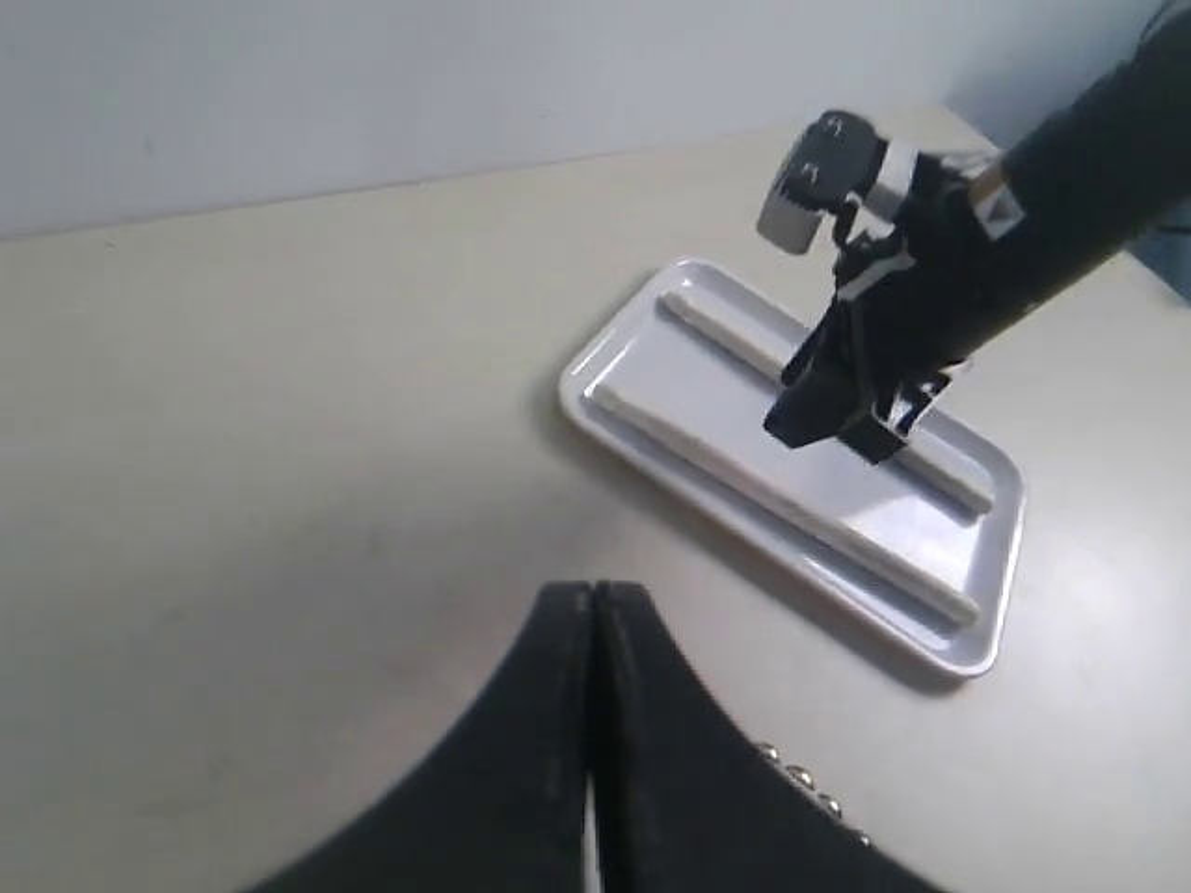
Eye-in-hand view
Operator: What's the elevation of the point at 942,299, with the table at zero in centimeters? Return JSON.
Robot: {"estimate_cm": 17.1}
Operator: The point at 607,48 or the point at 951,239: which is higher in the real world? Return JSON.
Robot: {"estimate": "point at 951,239"}
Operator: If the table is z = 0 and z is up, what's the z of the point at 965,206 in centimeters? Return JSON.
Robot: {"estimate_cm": 20.3}
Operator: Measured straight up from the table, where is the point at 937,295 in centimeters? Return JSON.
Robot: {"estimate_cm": 17.1}
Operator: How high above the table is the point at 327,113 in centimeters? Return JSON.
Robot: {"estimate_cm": 5.0}
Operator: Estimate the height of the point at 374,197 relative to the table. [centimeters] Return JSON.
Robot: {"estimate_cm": 0.0}
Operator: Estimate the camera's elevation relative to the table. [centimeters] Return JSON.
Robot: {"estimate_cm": 34.8}
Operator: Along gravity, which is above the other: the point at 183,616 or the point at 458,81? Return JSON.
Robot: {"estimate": "point at 458,81"}
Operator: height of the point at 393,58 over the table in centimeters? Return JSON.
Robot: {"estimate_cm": 8.3}
